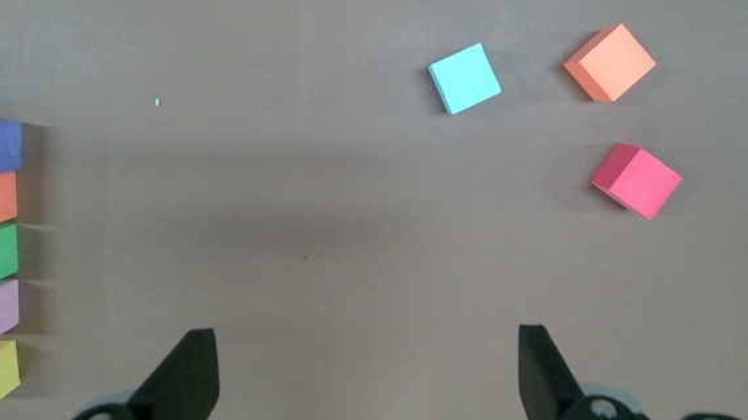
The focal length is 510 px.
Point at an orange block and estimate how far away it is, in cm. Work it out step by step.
Location: (612, 62)
Opposite edges: (583, 87), (636, 41)
Size in pixels = √((636 − 583)² + (87 − 41)²) = 70 px
Real size ≈ 7.4 cm
Distance from the camera = focal length × real size ÷ size in pixels = 510 × 7.4 ÷ 70 = 53.9 cm
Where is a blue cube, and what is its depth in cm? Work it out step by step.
Location: (465, 78)
Opposite edges: (439, 90), (491, 67)
Size in pixels = √((491 − 439)² + (90 − 67)²) = 57 px
Real size ≈ 6.2 cm
Distance from the camera = focal length × real size ÷ size in pixels = 510 × 6.2 ÷ 57 = 55.5 cm
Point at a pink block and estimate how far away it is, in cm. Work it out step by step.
Location: (632, 177)
Opposite edges: (606, 158), (666, 199)
Size in pixels = √((666 − 606)² + (199 − 158)²) = 73 px
Real size ≈ 8.0 cm
Distance from the camera = focal length × real size ÷ size in pixels = 510 × 8.0 ÷ 73 = 55.9 cm
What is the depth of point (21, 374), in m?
0.656
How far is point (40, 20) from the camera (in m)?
0.606
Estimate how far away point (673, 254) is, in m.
0.642
